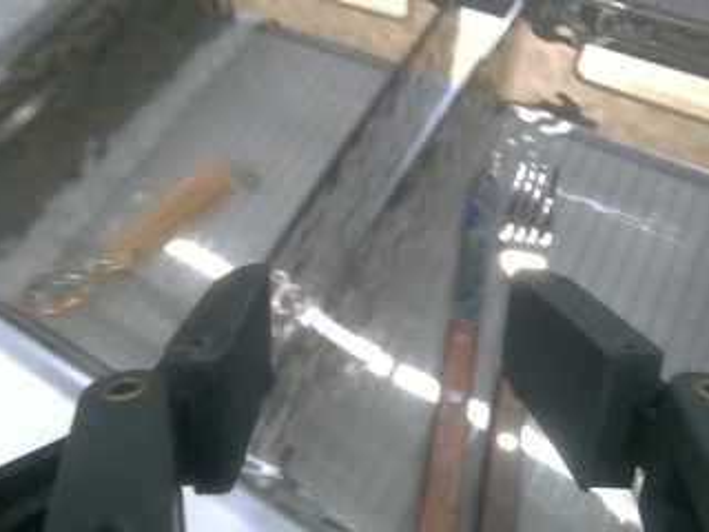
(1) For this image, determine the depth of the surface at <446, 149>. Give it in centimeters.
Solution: Approx. 22.9cm.
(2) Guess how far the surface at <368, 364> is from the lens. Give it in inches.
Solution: Approx. 9.2in.
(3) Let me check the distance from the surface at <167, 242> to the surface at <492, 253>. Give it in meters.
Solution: Approx. 0.181m.
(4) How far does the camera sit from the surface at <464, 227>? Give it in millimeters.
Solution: Approx. 266mm.
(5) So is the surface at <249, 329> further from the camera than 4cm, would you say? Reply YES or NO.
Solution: YES.
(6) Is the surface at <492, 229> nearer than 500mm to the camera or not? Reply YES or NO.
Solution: YES.
